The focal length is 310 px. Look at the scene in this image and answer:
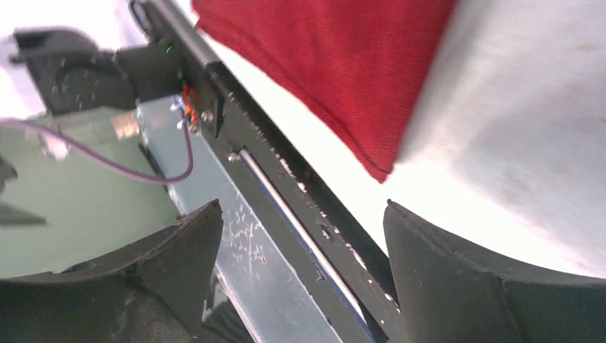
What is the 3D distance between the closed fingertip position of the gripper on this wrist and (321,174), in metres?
0.10

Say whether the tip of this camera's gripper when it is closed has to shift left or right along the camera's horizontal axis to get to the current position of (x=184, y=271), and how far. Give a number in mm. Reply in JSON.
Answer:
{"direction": "left", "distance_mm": 37}

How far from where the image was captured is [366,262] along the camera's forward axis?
240mm

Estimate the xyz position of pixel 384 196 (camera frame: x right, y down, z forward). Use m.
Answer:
(0.050, 0.016, 0.197)

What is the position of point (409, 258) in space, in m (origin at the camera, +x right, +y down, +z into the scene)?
(0.037, 0.031, 0.109)

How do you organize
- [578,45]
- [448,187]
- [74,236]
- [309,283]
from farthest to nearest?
[74,236], [309,283], [448,187], [578,45]

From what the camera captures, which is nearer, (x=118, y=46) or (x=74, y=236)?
(x=118, y=46)

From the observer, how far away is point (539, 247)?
0.13 metres

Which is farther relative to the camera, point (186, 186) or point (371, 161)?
point (186, 186)

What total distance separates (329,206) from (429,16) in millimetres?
161

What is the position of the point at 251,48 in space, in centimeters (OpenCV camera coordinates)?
(-4.4, -9.9, 24.6)

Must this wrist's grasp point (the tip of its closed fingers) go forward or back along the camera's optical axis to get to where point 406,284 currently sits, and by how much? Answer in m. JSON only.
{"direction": "back", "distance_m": 0.037}

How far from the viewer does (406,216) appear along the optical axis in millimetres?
118

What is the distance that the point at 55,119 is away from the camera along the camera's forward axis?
0.30 metres

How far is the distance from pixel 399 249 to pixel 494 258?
0.04 meters

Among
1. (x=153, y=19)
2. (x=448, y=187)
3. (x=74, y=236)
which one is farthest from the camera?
(x=74, y=236)

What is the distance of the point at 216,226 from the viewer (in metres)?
0.14

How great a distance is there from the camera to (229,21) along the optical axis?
25.5 centimetres

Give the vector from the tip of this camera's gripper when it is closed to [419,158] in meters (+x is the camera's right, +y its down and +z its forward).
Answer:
(0.063, -0.024, 0.016)

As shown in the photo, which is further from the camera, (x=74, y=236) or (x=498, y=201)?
(x=74, y=236)

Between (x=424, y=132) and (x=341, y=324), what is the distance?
227 millimetres

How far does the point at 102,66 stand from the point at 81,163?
1.10 meters

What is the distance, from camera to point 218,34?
273 millimetres

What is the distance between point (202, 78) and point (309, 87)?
175 millimetres

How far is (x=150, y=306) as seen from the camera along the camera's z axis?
77 mm

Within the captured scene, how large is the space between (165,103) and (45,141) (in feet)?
1.05

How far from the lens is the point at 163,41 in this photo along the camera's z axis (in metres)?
0.37
